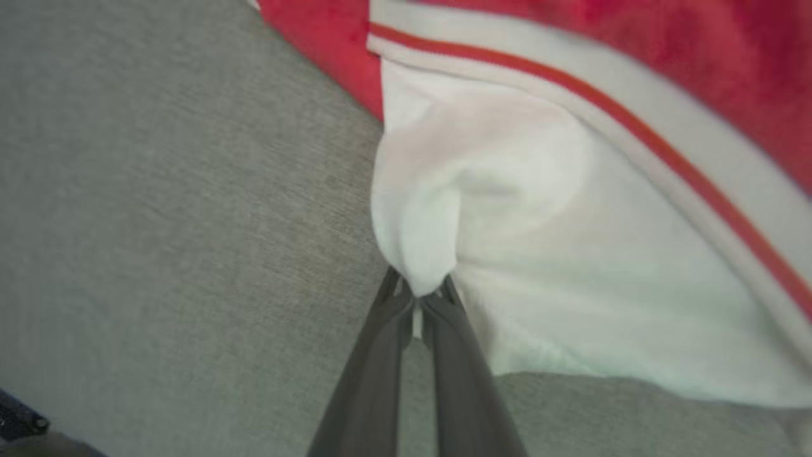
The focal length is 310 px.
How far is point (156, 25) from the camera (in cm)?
10.6
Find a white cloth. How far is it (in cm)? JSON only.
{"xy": [517, 208], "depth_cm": 9.7}
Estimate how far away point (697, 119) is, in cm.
9.4
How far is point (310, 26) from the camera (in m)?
0.096
